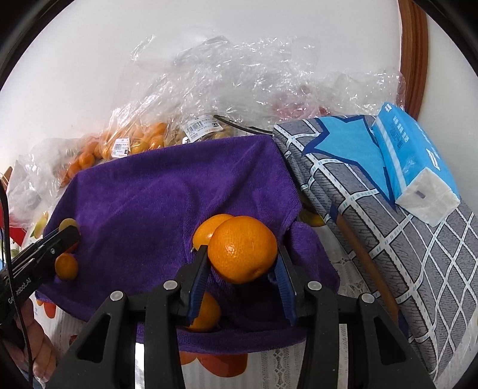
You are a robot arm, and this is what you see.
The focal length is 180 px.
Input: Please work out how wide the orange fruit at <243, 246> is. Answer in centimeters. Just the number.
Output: 3.9
